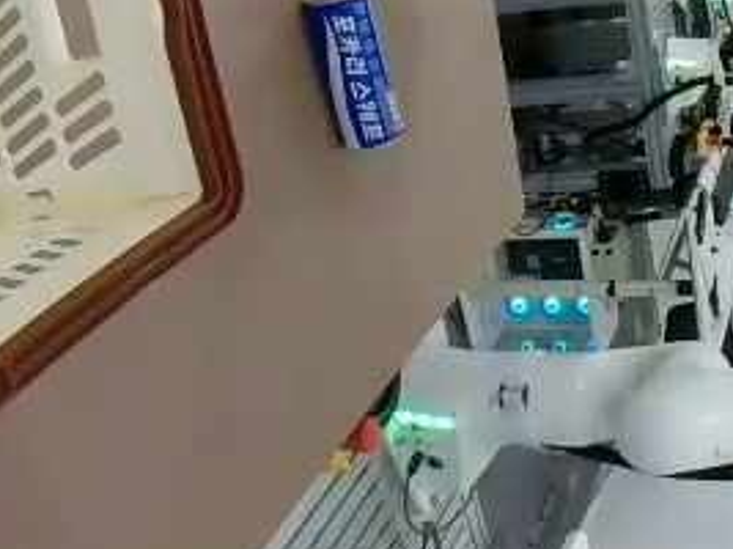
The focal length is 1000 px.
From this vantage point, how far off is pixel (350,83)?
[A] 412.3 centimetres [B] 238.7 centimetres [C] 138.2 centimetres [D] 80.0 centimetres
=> D
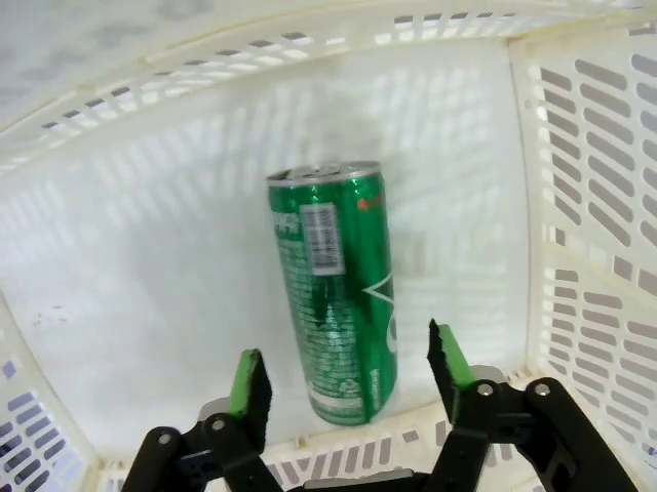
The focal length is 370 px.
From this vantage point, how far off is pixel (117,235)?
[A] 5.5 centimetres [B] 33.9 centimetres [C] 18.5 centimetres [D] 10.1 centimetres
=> C
